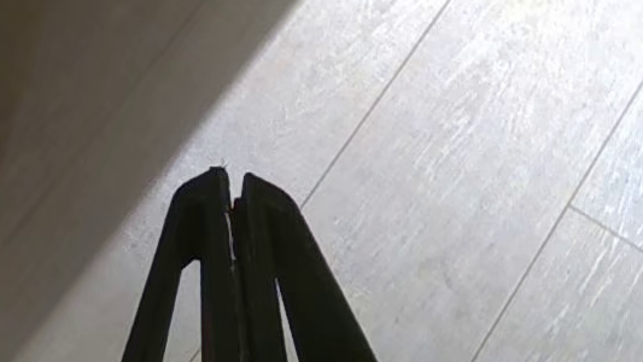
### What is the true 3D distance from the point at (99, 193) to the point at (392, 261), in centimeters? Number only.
26.2

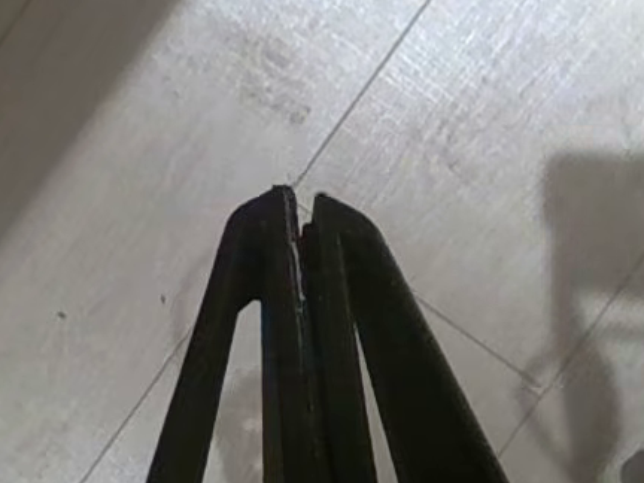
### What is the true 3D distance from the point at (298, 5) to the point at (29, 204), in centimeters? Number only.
19.6

